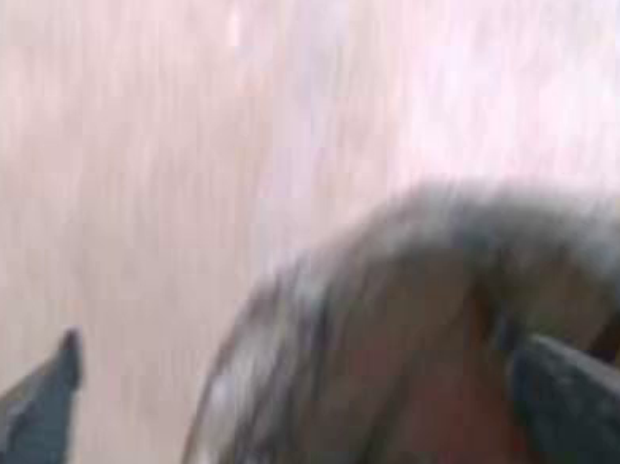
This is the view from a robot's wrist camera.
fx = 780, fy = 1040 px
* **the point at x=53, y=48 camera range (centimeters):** 57.3
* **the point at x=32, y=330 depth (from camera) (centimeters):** 44.0
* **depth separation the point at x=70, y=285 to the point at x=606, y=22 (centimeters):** 18.1
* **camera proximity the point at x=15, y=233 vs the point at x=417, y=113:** point at x=15, y=233
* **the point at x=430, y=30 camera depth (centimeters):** 62.0
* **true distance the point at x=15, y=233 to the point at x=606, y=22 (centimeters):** 46.1
